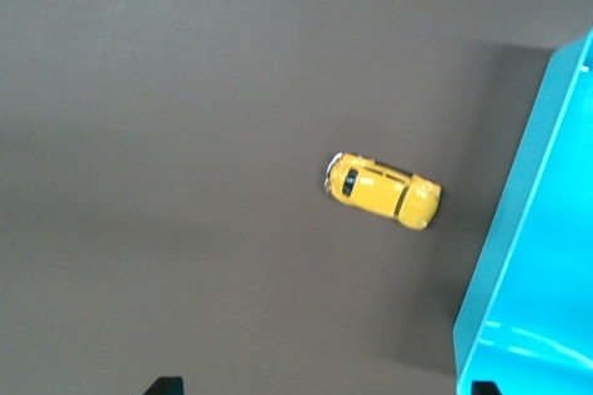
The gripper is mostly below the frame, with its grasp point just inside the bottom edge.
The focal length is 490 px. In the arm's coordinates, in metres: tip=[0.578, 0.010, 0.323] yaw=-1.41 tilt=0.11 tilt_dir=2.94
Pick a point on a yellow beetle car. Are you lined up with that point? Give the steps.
Yellow beetle car: pixel (381, 189)
Where the gripper would land: (361, 207)
Gap right in the image ≈ 0.019 m
Gap up in the image ≈ 0.017 m
Image right, in the arm's axes = (cos(yaw), sin(yaw)) = (cos(-1.41), sin(-1.41)) = (0.160, -0.987)
Image up, in the arm's axes = (-sin(yaw), cos(yaw)) = (0.987, 0.160)
Move = gap right × image right + gap up × image up = 0.019 × (0.160, -0.987) + 0.017 × (0.987, 0.160) = (0.020, -0.016) m
Goal = tip + move = (0.578, 0.010) + (0.020, -0.016) = (0.598, -0.006) m
Distance to move = √(0.020² + (-0.016)²) = 0.026 m
Lined up (within 0.02 m)? 0.026 ≥ 0.02, so no
